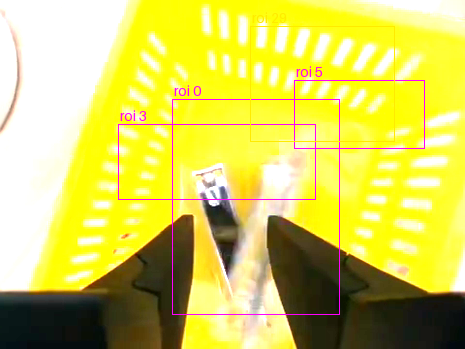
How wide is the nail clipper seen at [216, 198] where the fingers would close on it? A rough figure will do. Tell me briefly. 12 mm, roughly.
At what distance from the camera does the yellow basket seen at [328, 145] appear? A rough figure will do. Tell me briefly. Maybe 139 mm.
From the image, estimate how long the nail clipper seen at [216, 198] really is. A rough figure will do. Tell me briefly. About 39 mm.
